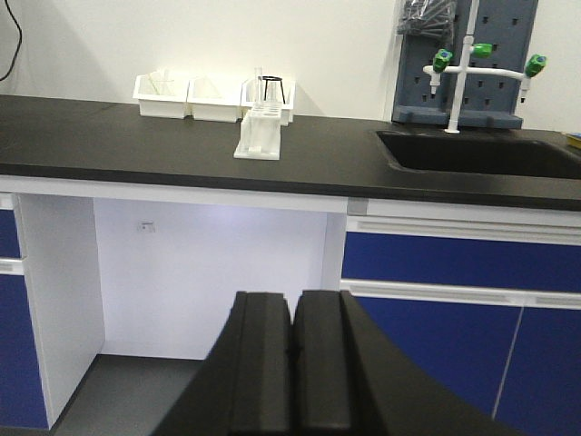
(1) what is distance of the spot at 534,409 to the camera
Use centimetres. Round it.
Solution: 103 cm
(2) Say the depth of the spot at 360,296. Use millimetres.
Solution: 941 mm
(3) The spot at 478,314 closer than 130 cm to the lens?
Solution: Yes
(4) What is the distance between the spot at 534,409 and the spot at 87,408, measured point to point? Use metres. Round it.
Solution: 1.14 m
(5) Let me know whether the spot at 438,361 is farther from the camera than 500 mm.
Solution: Yes
